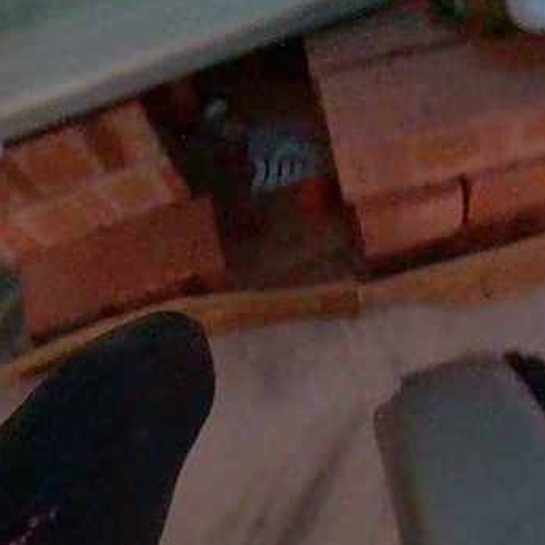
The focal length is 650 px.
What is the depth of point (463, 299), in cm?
61.7
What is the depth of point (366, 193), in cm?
51.5
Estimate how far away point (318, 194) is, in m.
0.68
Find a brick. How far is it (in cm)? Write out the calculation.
Location: (159, 256)
Edge pixels: (24, 294), (219, 240)
Apparent size = sqrt((219 - 24)**2 + (294 - 240)**2) = 202 px
Real size ~ 19.3 cm
Distance from the camera = focal length * real size / apparent size = 650 * 19.3 / 202 = 62.1 cm
